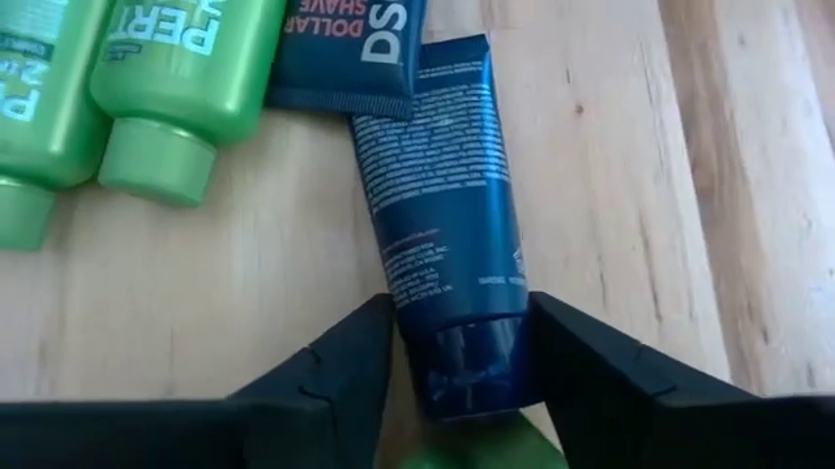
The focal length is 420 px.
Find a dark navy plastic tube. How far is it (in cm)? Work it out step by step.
Pixel: (431, 158)
Edge pixels: (418, 78), (473, 415)
Apparent span = sqrt((473 - 418)**2 + (415 - 78)**2) = 341 px
Real span ~ 8.1 cm
Distance from the camera = focal length * real span / apparent span = 420 * 8.1 / 341 = 10.0 cm
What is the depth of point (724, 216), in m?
0.12
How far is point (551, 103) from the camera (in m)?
0.12
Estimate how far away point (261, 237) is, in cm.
11.4
